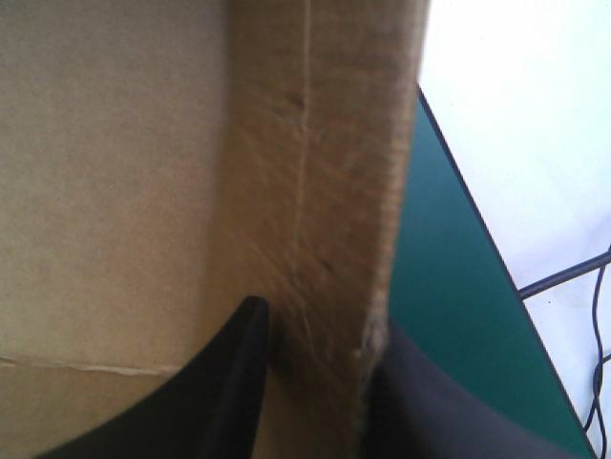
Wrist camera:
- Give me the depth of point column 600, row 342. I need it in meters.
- 0.243m
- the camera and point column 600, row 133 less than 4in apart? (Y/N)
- N
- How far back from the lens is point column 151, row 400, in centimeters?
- 7.4cm
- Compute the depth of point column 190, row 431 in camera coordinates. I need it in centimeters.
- 6.4cm
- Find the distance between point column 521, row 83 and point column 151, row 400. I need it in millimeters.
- 209mm
